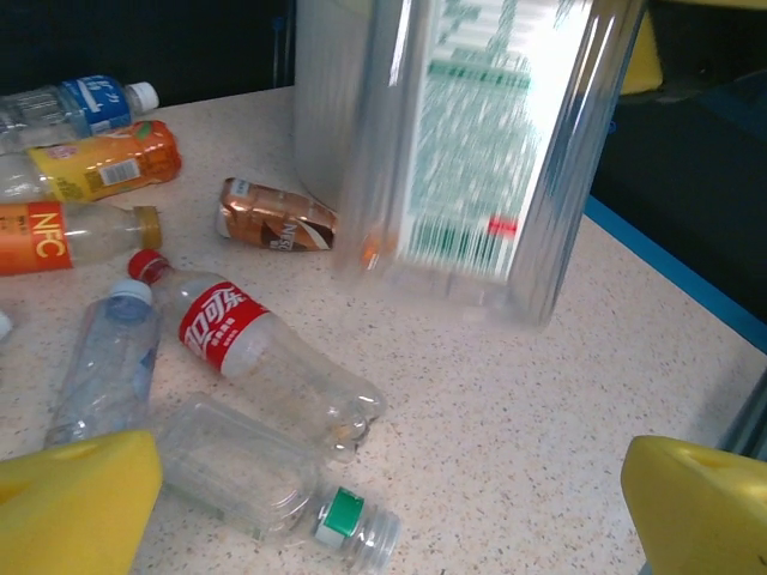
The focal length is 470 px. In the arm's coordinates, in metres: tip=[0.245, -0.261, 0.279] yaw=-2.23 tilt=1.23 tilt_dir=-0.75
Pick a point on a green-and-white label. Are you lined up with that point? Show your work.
Green-and-white label: at (501, 54)
Where the gripper would land if it went straight down: below the image
Offset right in the image ≈ 0.007 m
Offset up in the image ≈ 0.059 m
Image right, in the arm's axes = (cos(yaw), sin(yaw)) = (cos(-2.23), sin(-2.23)) = (-0.612, -0.790)
Image up, in the arm's axes = (-sin(yaw), cos(yaw)) = (0.790, -0.612)
Move = offset right · image right + offset up · image up = 0.007 · (-0.612, -0.790) + 0.059 · (0.790, -0.612) = (0.042, -0.042) m
Target = tip + move = (0.245, -0.261) + (0.042, -0.042) = (0.287, -0.303) m
Length of the move = √(0.042² + (-0.042)²) = 0.059 m
Lined up (within 0.02 m)? 0.059 ≥ 0.02, so no
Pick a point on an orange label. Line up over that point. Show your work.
Orange label: at (32, 242)
Where the gripper would land if it went straight down: below the image
Offset right in the image ≈ -0.240 m
Offset up in the image ≈ 0.231 m
Image right, in the arm's axes = (cos(yaw), sin(yaw)) = (cos(-2.23), sin(-2.23)) = (-0.612, -0.790)
Image up, in the arm's axes = (-sin(yaw), cos(yaw)) = (0.790, -0.612)
Move = offset right · image right + offset up · image up = -0.240 · (-0.612, -0.790) + 0.231 · (0.790, -0.612) = (0.329, 0.048) m
Target = tip + move = (0.245, -0.261) + (0.329, 0.048) = (0.574, -0.213) m
Length of the move = √(0.329² + 0.048²) = 0.332 m
Lined up to begin with (within 0.02 m)? 0.332 ≥ 0.02, so no
